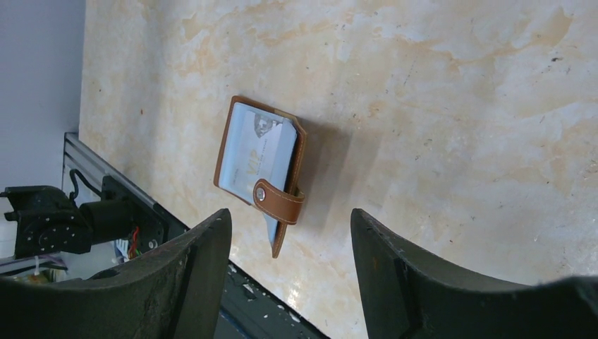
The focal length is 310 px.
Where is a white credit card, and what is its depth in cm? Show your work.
Pixel: (262, 132)
Edges: (246, 200), (267, 111)
Span in pixels = sqrt((267 - 246)^2 + (200 - 111)^2) = 91 px
True span: about 9.4 cm
Distance from the camera = focal length * true span / span in pixels = 310 * 9.4 / 91 = 32.0 cm
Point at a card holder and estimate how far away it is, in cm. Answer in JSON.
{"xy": [279, 204], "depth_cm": 21.1}
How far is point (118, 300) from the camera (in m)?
0.053
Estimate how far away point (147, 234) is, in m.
0.448
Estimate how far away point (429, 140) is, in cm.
21.8
